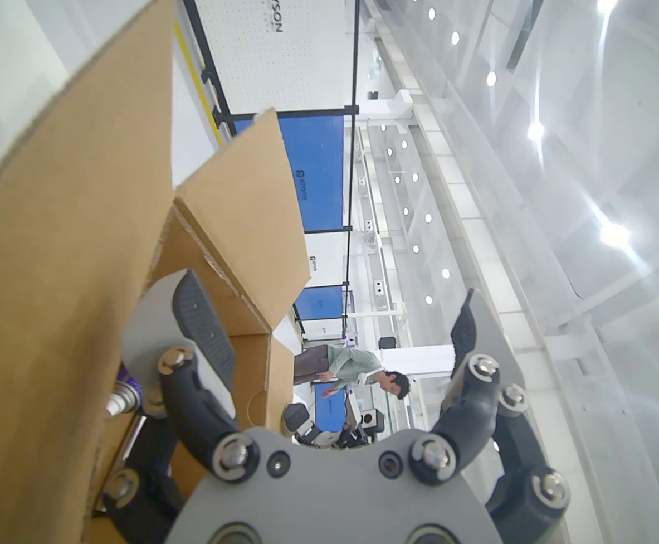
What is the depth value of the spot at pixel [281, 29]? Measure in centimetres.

171.9 centimetres

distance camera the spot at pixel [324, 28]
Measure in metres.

1.719 metres

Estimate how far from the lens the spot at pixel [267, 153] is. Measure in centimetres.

25.3 centimetres

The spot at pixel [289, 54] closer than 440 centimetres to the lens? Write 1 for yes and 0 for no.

1

